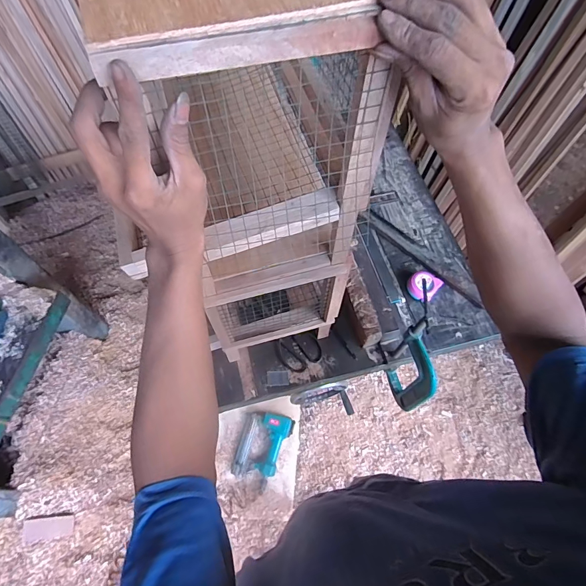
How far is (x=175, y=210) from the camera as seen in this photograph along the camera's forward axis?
30.5 cm

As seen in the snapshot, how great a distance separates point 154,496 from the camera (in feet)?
1.019

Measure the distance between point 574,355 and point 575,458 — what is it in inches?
3.59

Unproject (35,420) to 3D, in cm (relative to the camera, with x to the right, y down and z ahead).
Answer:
(-85.4, 42.5, 124.7)

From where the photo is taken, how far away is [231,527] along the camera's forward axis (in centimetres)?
125.2

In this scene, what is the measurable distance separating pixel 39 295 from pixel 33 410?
19.35 inches

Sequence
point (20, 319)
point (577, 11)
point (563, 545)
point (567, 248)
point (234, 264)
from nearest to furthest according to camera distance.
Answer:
point (563, 545), point (234, 264), point (20, 319), point (577, 11), point (567, 248)

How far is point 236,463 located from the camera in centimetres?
131.0

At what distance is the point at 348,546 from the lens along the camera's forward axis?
0.360 metres

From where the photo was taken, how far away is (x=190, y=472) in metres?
0.335

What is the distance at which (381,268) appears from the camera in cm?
92.4

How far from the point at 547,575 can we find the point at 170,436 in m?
0.286

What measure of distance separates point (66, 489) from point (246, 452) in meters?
0.587

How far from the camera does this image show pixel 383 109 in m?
0.341

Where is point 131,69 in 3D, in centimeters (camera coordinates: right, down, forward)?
(-10.0, -13.8, 23.9)

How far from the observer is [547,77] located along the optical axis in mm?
1241

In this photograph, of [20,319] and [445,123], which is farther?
[20,319]

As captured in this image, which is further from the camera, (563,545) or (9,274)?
(9,274)

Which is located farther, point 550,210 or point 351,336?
point 550,210

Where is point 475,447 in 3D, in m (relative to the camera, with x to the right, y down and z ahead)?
(0.702, 0.595, 1.447)

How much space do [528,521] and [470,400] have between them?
1359 mm

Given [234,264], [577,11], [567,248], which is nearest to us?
[234,264]

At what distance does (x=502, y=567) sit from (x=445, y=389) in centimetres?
135.0
